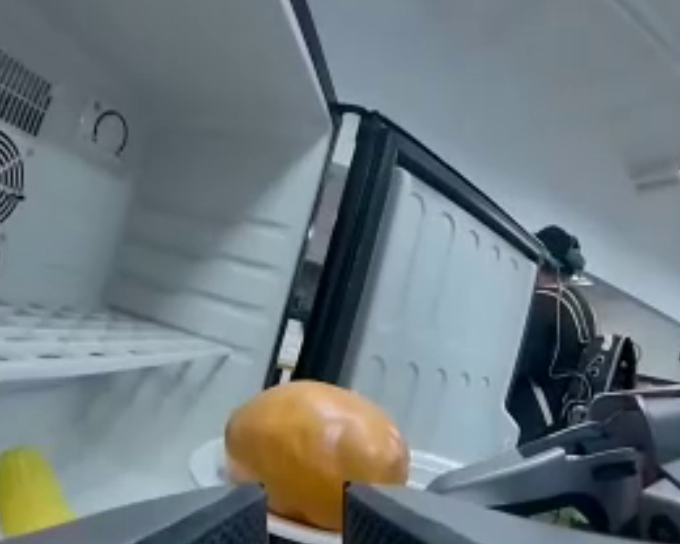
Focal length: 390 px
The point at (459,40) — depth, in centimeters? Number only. 299.5
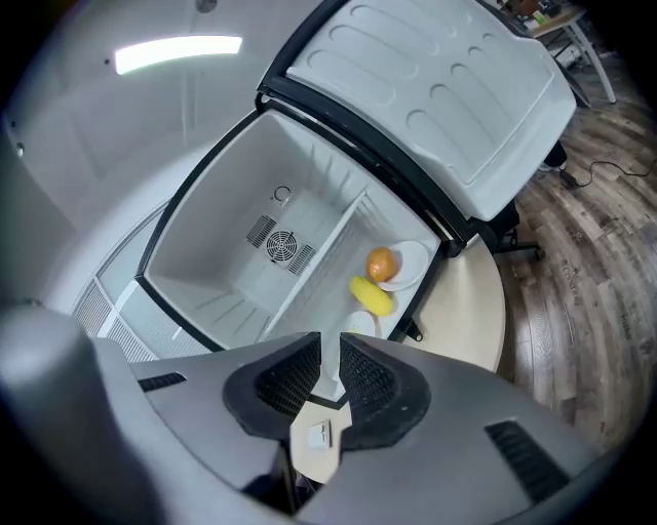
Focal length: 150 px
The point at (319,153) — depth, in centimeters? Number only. 24.4
